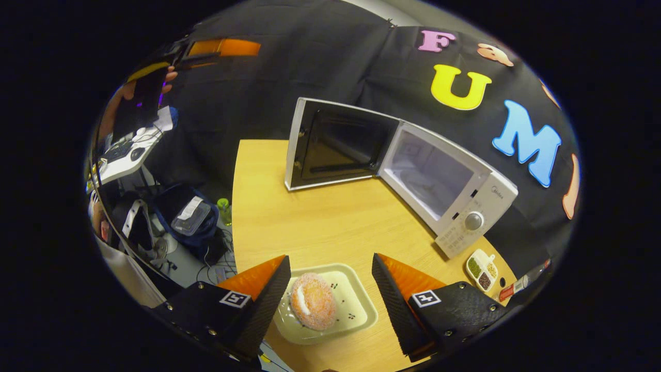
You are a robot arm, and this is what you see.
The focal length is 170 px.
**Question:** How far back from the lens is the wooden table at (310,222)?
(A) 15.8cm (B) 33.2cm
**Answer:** (B) 33.2cm

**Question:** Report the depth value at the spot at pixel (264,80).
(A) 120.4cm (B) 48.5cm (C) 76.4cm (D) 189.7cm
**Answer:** (C) 76.4cm

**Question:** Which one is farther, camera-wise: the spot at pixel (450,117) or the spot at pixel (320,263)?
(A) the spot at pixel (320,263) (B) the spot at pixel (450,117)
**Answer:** (B) the spot at pixel (450,117)

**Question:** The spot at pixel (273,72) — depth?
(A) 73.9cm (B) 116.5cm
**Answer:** (A) 73.9cm

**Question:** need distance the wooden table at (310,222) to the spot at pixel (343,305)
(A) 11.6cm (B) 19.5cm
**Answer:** (B) 19.5cm

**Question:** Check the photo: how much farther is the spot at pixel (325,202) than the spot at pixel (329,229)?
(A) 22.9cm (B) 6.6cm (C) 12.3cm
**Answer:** (B) 6.6cm

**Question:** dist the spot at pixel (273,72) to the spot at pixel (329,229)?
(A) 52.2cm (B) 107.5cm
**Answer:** (B) 107.5cm

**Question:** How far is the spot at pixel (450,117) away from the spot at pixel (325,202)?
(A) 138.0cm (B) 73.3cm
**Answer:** (B) 73.3cm

